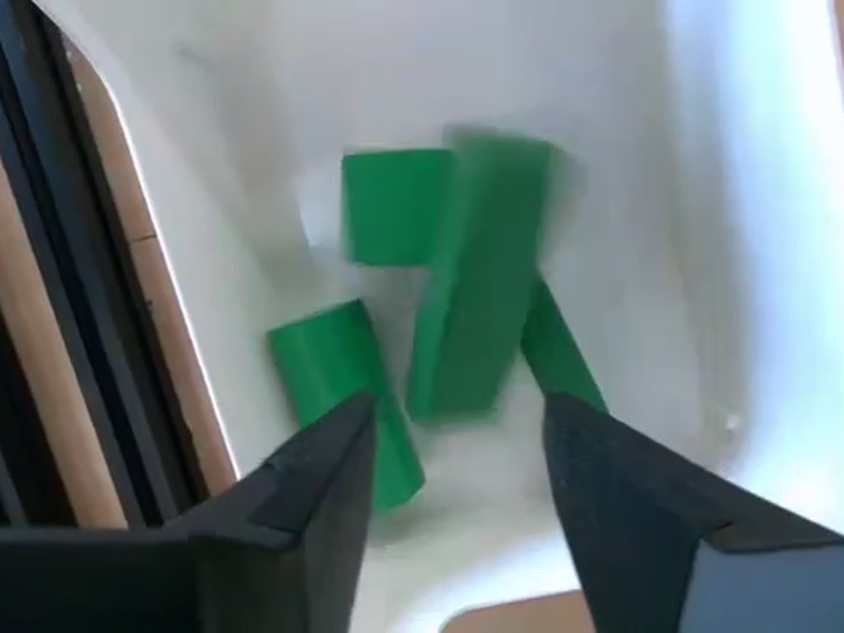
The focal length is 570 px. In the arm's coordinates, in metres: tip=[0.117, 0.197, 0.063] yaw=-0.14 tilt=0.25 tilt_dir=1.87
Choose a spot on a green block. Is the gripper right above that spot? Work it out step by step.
Green block: pixel (396, 181)
Spot straight below the gripper: (473, 369)
Error right in the picture ~ -0.020 m
Error up in the picture ~ 0.051 m
Picture right, in the arm's axes = (cos(yaw), sin(yaw)) = (cos(-0.14), sin(-0.14)) = (0.990, -0.140)
Picture up, in the arm's axes = (-sin(yaw), cos(yaw)) = (0.140, 0.990)
Move = error right * picture right + error up * picture up = -0.020 * (0.990, -0.140) + 0.051 * (0.140, 0.990) = (-0.013, 0.053) m
New position = tip + move = (0.117, 0.197) + (-0.013, 0.053) = (0.104, 0.250) m
Length of the move = sqrt((-0.013)**2 + 0.053**2) = 0.055 m
Lined up (within 0.02 m)? 0.055 >= 0.02, so no
